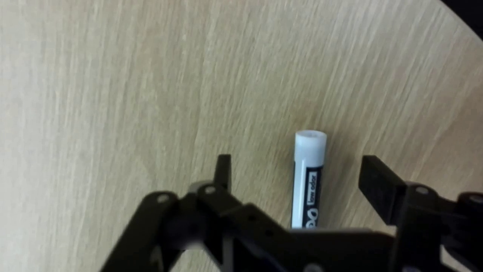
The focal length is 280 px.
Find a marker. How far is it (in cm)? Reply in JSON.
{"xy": [311, 139], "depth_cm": 16.2}
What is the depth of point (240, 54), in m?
0.167
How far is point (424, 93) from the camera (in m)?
0.164
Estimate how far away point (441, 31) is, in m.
0.155
